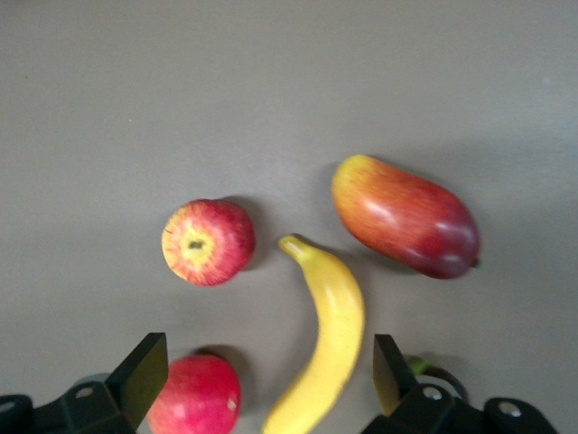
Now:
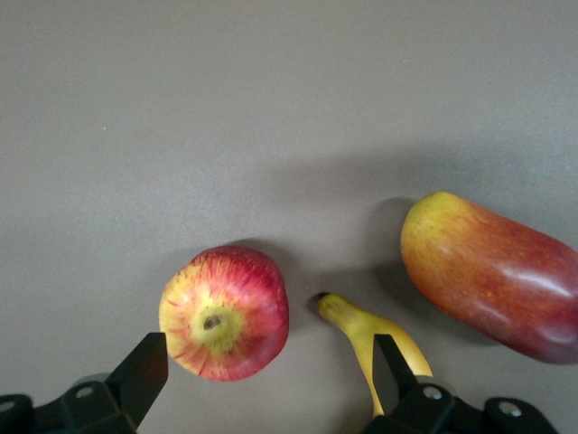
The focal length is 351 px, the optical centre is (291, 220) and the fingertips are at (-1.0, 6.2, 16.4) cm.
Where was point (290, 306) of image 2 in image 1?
[258, 241]
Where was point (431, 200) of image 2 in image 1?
[347, 160]
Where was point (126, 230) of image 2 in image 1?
[147, 192]
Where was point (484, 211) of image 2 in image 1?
[386, 166]
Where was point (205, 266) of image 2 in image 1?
[189, 207]
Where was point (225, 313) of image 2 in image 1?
[202, 238]
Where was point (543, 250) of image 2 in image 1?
[420, 192]
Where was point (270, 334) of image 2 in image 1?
[231, 252]
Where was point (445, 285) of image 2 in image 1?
[354, 219]
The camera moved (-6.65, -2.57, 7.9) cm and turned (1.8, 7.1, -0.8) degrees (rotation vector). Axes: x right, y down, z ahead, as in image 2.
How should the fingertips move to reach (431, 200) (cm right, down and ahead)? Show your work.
Same point in image 1: (347, 160)
Lens distortion: small
Without the rotation = (347, 160) rotated by (-1.8, -7.1, 0.8) degrees = (304, 172)
Disparity in x = 304 - 431 = -127 px
Pixels from centre = 304 - 291 = 13 px
Depth = (focal length * move right - pixels from centre * move ahead) / disparity = (351 * (-6.65) - 13 * 7.9) / (-127) = (-2334.15 - 102.7) / (-127) = -2436.85 / (-127) = 19.2 cm
Right of the camera = (x - centre x) * depth / focal length = (431 - 291) * 19.2 / 351 = 7.7 cm
Down from the camera = (y - centre y) * depth / focal length = (200 - 220) * 19.2 / 351 = -1.1 cm
From the fingertips = (right, down, depth) - fingertips = (7.7, -1.1, 19.2) - (-1.0, 6.2, 16.4) = (8.7, -7.3, 2.8) cm
Is that point where the fingertips would close? no
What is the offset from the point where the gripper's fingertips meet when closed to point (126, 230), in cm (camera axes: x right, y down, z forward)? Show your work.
Same point in image 1: (147, 192)
Lens distortion: small
Without the rotation = (147, 192) rotated by (-1.8, -7.1, 0.8) degrees = (94, 199)
Disparity in x = 94 - 126 = -32 px
Pixels from centre = 94 - 291 = -197 px
Depth = (focal length * move right - pixels from centre * move ahead) / disparity = (351 * (-6.65) - (-197) * 7.9) / (-32) = (-2334.15 - (-1556.3)) / (-32) = -777.85 / (-32) = 24.3 cm
Right of the camera = (x - centre x) * depth / focal length = (126 - 291) * 24.3 / 351 = -11.4 cm
Down from the camera = (y - centre y) * depth / focal length = (230 - 220) * 24.3 / 351 = 0.7 cm
From the fingertips = (right, down, depth) - fingertips = (-11.4, 0.7, 24.3) - (-1.0, 6.2, 16.4) = (-10.4, -5.5, 7.9) cm
Is that point where the fingertips would close? no
